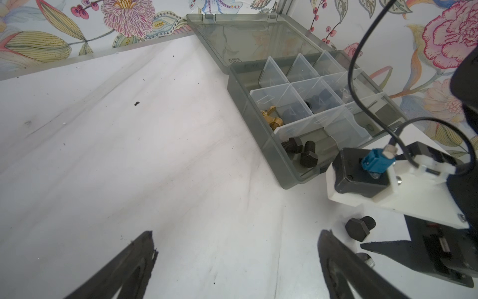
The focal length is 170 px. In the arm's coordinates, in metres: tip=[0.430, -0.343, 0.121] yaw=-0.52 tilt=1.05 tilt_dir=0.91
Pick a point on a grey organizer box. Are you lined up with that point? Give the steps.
Grey organizer box: pixel (258, 135)
Where the gripper would land, going straight down: (213, 249)
Offset right in the picture ≈ 0.054 m
Offset up in the picture ≈ 0.137 m
Picture right, in the arm's axes = (cos(yaw), sin(yaw)) = (cos(-0.52), sin(-0.52)) = (0.868, -0.497)
Picture up, in the arm's axes = (-sin(yaw), cos(yaw)) = (0.497, 0.868)
Move = offset right × picture right + offset up × picture up = 0.054 × (0.868, -0.497) + 0.137 × (0.497, 0.868) = (0.115, 0.092) m
Goal = tip + move = (0.430, -0.343) + (0.115, 0.092) = (0.545, -0.251) m
Distance to move = √(0.115² + 0.092²) = 0.147 m
Lined up (within 0.02 m)? 0.147 ≥ 0.02, so no
